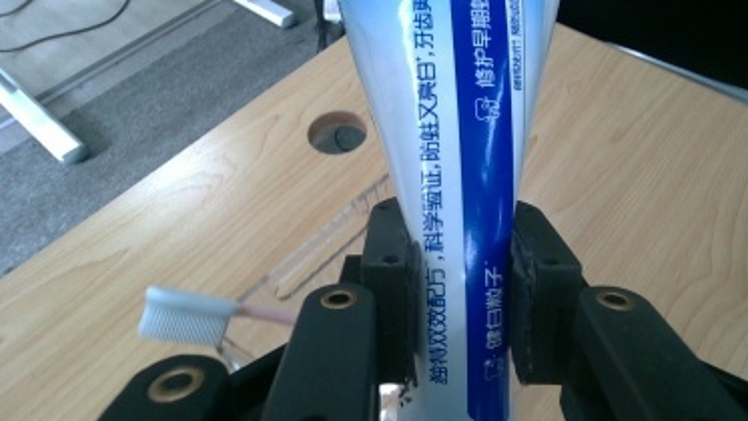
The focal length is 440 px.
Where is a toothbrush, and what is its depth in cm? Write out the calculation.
Pixel: (185, 315)
Endpoints: (213, 344), (221, 299)
Apparent size = sqrt((221 - 213)^2 + (344 - 299)^2) = 46 px
True size: about 1.6 cm
Distance = focal length * true size / apparent size = 440 * 1.6 / 46 = 15.3 cm
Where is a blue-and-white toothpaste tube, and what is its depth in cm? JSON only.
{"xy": [450, 55], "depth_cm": 8.2}
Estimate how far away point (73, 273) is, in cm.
29.2
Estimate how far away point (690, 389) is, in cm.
5.6
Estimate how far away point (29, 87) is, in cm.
124.1
